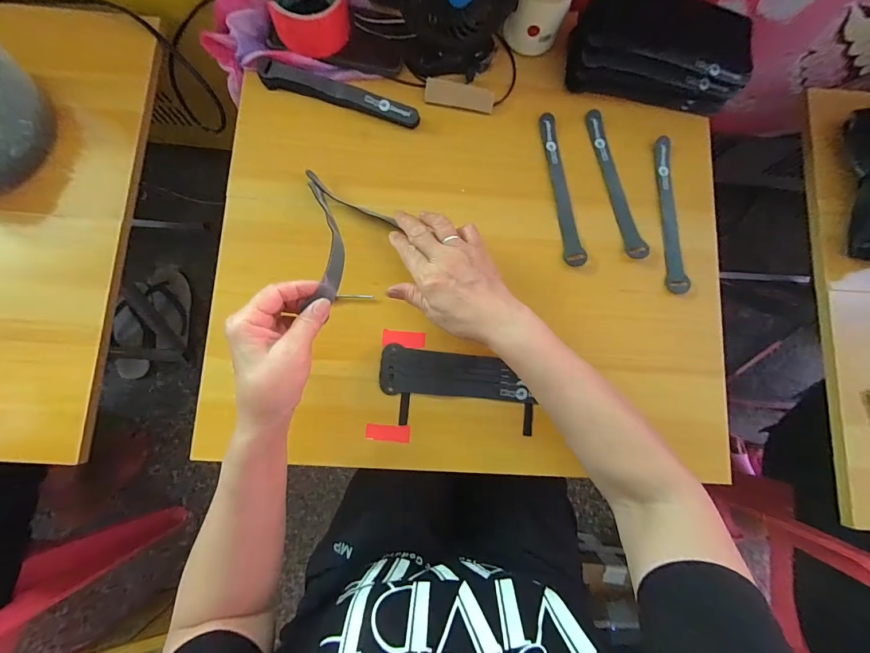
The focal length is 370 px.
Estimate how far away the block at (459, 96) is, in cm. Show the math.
Endpoints: (424, 88), (494, 101)
Actual size ≈ 8.8 cm
Size in pixels = √((494 - 424)² + (101 - 88)²) = 71 px
Depth = focal length × actual size / size in pixels = 370 × 8.8 / 71 = 45.9 cm
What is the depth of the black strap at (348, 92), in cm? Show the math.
Endpoints: (257, 70), (420, 120)
Actual size ≈ 20.5 cm
Size in pixels = √((420 - 257)² + (120 - 70)²) = 170 px
Depth = focal length × actual size / size in pixels = 370 × 20.5 / 170 = 44.6 cm
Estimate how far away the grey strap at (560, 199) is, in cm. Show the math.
Endpoints: (541, 115), (577, 267)
Actual size ≈ 18.9 cm
Size in pixels = √((577 - 541)² + (267 - 115)²) = 156 px
Depth = focal length × actual size / size in pixels = 370 × 18.9 / 156 = 44.8 cm
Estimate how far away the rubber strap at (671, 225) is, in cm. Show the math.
Endpoints: (663, 135), (678, 294)
Actual size ≈ 19.4 cm
Size in pixels = √((678 - 663)² + (294 - 135)²) = 160 px
Depth = focal length × actual size / size in pixels = 370 × 19.4 / 160 = 44.9 cm
